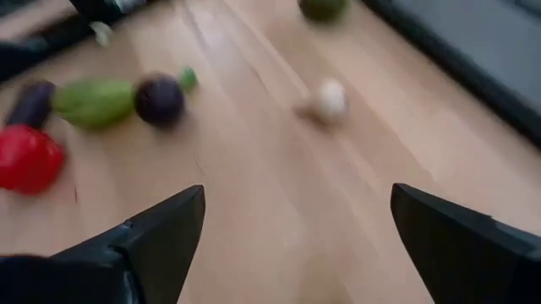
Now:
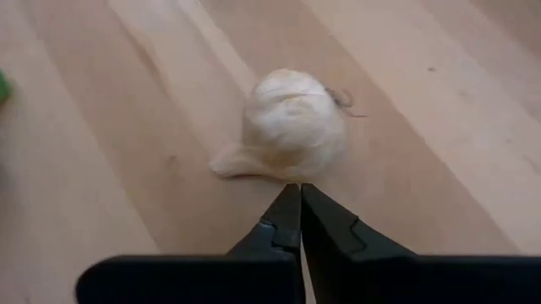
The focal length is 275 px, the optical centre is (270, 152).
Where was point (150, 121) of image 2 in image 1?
[257, 103]
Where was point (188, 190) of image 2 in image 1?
[272, 128]
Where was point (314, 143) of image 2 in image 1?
[323, 101]
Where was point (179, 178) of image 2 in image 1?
[268, 123]
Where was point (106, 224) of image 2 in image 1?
[235, 140]
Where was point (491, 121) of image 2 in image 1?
[397, 105]
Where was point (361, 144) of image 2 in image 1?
[344, 112]
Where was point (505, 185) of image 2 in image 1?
[401, 127]
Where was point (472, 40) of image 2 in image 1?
[392, 77]
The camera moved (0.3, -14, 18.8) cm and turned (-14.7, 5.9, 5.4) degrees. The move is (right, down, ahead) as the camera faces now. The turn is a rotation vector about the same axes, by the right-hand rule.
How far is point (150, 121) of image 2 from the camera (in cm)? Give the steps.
Same point in image 1: (257, 103)
Lens distortion: small
With the camera's turn undone = (257, 103) rotated by (14.7, -5.9, -5.4) degrees = (217, 27)
Shift in y = 27 - 121 = -94 px
Pixels from centre = 27 - 152 = -125 px
Depth = (focal length · move down - pixels from centre · move ahead) / shift = (275 · (-14) - (-125) · 18.8) / (-94) = (-3850 - (-2350)) / (-94) = -1500 / (-94) = 16.0 cm
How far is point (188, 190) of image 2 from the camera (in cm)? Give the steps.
Same point in image 1: (272, 128)
Lens distortion: small
With the camera's turn undone = (272, 128) rotated by (14.7, -5.9, -5.4) degrees = (237, 55)
Shift in y = 55 - 190 = -135 px
Pixels from centre = 55 - 152 = -97 px
Depth = (focal length · move down - pixels from centre · move ahead) / shift = (275 · (-14) - (-97) · 18.8) / (-135) = (-3850 - (-1823.6)) / (-135) = -2026.4 / (-135) = 15.0 cm
